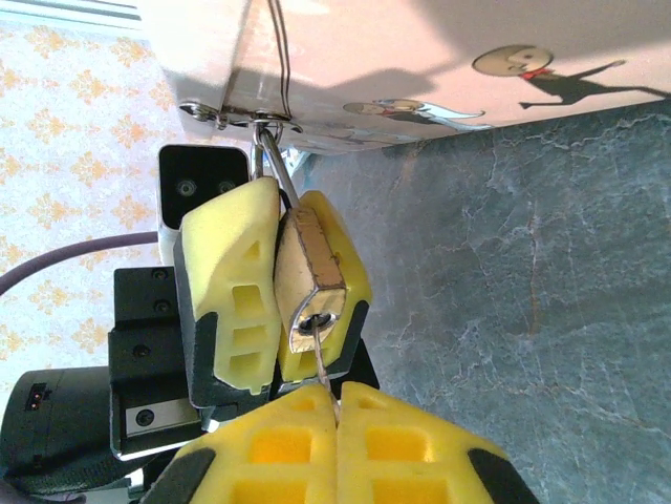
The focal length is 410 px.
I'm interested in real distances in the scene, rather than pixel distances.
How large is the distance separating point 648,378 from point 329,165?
25.7cm

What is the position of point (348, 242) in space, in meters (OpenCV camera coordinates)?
(0.003, -0.002, 0.118)

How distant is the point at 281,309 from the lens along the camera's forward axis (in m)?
0.111

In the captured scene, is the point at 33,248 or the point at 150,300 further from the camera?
the point at 33,248

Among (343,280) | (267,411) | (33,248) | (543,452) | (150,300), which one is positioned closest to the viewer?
(267,411)

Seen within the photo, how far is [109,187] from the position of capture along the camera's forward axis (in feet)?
2.319

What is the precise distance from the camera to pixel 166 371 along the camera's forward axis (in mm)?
149

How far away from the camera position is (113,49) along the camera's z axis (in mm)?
710

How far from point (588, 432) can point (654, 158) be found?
2.77 inches

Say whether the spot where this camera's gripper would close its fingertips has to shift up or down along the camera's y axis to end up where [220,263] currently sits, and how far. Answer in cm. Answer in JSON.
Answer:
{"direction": "up", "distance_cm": 3.1}

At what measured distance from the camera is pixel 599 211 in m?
0.103

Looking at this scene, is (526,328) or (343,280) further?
(526,328)

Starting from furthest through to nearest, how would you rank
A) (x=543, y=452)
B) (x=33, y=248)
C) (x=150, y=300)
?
(x=33, y=248)
(x=150, y=300)
(x=543, y=452)

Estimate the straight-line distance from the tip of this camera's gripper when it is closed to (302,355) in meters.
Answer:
0.039

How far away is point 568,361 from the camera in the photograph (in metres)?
0.112

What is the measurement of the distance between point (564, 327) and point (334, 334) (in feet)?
0.219

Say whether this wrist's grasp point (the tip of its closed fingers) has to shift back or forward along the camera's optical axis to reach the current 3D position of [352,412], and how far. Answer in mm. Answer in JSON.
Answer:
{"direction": "back", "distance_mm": 17}

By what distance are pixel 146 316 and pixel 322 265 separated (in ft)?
0.301

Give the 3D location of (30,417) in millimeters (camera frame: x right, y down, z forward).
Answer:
(-141, 77, 185)

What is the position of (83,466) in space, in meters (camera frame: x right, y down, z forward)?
(-0.118, 0.100, 0.186)

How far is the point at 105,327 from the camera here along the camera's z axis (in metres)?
0.702

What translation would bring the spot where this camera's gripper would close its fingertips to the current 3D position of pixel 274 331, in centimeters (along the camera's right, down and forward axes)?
(-2.0, -1.1, 2.8)

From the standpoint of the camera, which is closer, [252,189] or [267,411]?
[267,411]

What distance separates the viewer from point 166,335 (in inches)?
6.15

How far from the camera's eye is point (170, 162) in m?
0.184

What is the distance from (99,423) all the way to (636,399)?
21.0cm
